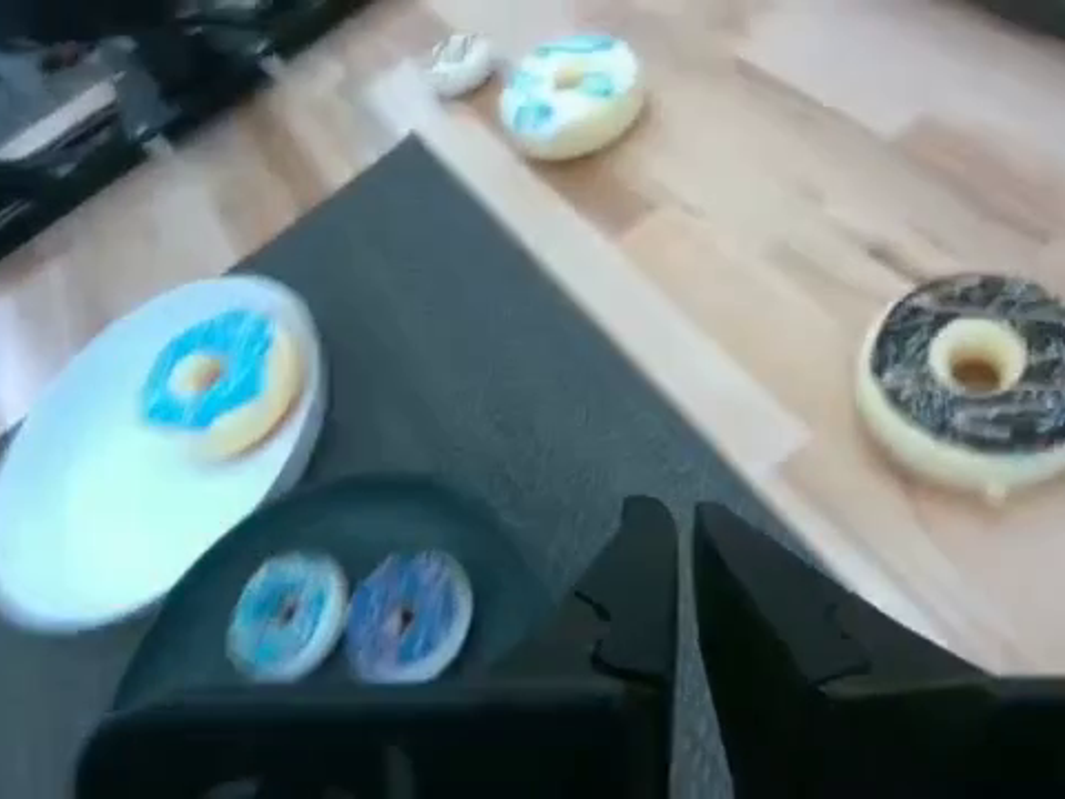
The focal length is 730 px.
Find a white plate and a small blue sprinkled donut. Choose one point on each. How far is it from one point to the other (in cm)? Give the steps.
White plate: pixel (109, 509), depth ≈ 37.1 cm
Small blue sprinkled donut: pixel (222, 378), depth ≈ 35.2 cm
Offset in the image plane ≈ 9.7 cm
Depth offset = 37.1 - 35.2 = 1.9 cm
Straight-line distance = √(offset in the image plane² + depth offset²) = √(9.7² + 1.9²) = 9.9 cm
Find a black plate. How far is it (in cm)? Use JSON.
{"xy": [360, 518], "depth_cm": 30.9}
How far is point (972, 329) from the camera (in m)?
0.255
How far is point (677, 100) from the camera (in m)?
0.405
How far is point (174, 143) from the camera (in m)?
0.555
